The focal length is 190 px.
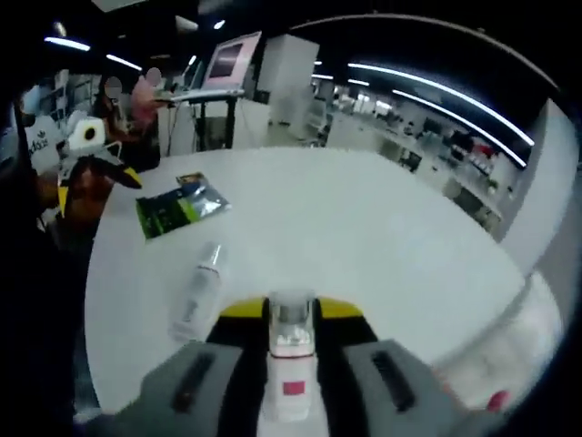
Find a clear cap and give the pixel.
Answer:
(291, 350)

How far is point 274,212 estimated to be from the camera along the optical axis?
338mm

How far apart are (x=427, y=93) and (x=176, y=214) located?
4854 mm

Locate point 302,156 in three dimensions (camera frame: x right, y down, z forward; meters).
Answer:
(0.042, -0.203, 0.623)

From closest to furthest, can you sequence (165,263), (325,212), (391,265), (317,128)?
(165,263), (391,265), (325,212), (317,128)

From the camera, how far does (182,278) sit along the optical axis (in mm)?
197

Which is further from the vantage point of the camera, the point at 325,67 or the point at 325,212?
the point at 325,67

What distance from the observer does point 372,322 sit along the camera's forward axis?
0.19 metres

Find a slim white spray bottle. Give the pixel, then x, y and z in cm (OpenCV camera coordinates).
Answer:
(198, 296), at (-8.8, 7.7, 15.7)

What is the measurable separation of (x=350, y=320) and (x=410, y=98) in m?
4.80

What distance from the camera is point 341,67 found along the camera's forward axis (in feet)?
12.37

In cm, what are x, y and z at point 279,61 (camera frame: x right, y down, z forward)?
(-24.1, -359.6, 336.4)

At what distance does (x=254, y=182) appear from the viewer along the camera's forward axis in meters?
0.41

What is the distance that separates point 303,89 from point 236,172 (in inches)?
187.72

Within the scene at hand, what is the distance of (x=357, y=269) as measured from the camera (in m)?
0.26

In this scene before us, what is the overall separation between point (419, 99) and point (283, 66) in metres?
3.23

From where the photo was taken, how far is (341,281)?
241mm

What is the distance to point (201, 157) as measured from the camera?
0.48m

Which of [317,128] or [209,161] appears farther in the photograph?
[317,128]
